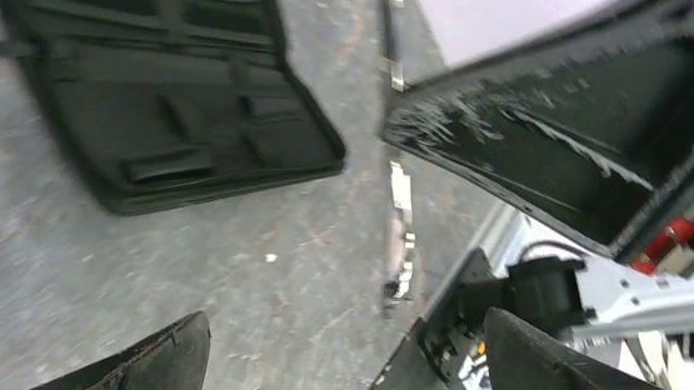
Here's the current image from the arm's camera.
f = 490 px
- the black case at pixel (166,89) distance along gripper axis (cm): 21.5
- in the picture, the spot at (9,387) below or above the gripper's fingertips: below
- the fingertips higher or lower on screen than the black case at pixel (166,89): lower
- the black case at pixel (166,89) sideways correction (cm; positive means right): -12.2
